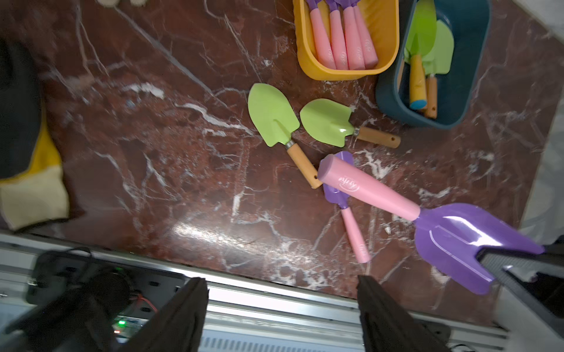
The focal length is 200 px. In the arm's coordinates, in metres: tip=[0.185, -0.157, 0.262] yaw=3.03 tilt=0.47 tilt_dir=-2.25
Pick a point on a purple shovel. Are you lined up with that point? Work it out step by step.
Purple shovel: pixel (357, 245)
Going straight down, the gripper lands at: (242, 194)
Gap right in the picture ≈ 0.209 m
Gap up in the picture ≈ -0.094 m
Picture right, in the arm's axes = (cos(yaw), sin(yaw)) = (cos(3.03), sin(3.03)) = (-0.994, 0.111)
Picture up, in the arm's axes = (-sin(yaw), cos(yaw)) = (-0.111, -0.994)
Move = gap right × picture right + gap up × picture up = 0.209 × (-0.994, 0.111) + (-0.094) × (-0.111, -0.994) = (-0.197, 0.117) m
Target = tip + move = (0.185, -0.157) + (-0.197, 0.117) = (-0.012, -0.040) m
Distance to move = √((-0.197)² + 0.117²) = 0.229 m
Lined up (within 0.02 m)? 0.229 ≥ 0.02, so no
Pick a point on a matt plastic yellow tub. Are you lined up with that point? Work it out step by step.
Matt plastic yellow tub: pixel (380, 11)
Going straight down, the gripper lands at: (242, 194)
Gap right in the picture ≈ 0.233 m
Gap up in the picture ≈ 0.290 m
Picture right, in the arm's axes = (cos(yaw), sin(yaw)) = (cos(3.03), sin(3.03)) = (-0.994, 0.111)
Picture up, in the arm's axes = (-sin(yaw), cos(yaw)) = (-0.111, -0.994)
Move = gap right × picture right + gap up × picture up = 0.233 × (-0.994, 0.111) + 0.290 × (-0.111, -0.994) = (-0.264, -0.262) m
Target = tip + move = (0.185, -0.157) + (-0.264, -0.262) = (-0.079, -0.419) m
Distance to move = √((-0.264)² + (-0.262)²) = 0.372 m
Lined up (within 0.02 m)? 0.372 ≥ 0.02, so no
